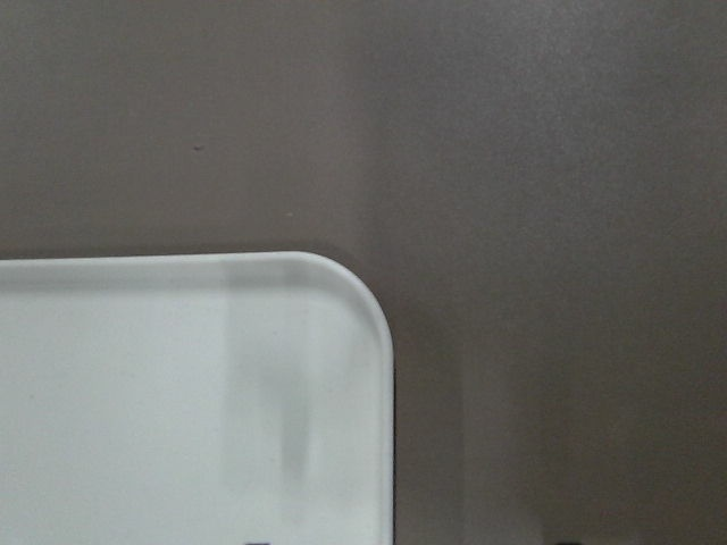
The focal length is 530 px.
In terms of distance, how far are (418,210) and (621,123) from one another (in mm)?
69

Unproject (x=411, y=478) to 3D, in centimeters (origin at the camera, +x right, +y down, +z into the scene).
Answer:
(1.5, 6.8, 17.1)

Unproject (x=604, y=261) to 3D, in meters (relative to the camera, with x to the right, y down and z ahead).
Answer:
(0.074, -0.003, 0.162)

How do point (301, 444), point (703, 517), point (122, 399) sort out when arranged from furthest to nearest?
point (122, 399) > point (301, 444) > point (703, 517)

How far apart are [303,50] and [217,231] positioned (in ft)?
0.25

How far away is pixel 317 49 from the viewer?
195 mm

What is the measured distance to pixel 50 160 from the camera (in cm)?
22.3

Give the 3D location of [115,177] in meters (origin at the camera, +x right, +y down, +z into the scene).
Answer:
(-0.101, -0.038, 0.213)

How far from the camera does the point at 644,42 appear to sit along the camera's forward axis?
0.17 meters

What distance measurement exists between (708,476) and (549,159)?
0.341 feet

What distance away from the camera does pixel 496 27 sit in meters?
0.18

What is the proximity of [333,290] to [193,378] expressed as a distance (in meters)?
0.06

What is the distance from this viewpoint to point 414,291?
0.18 metres

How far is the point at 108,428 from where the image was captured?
202 mm

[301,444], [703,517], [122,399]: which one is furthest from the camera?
[122,399]

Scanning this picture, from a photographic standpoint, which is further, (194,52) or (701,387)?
(194,52)

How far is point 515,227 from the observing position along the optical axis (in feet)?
0.56

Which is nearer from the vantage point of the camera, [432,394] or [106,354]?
[432,394]

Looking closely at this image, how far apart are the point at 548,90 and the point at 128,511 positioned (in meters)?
0.21

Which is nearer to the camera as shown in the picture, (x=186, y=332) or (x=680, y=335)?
(x=680, y=335)

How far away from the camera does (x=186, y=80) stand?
20.9 centimetres

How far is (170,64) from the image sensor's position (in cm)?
21.1

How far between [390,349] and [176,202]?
103 mm
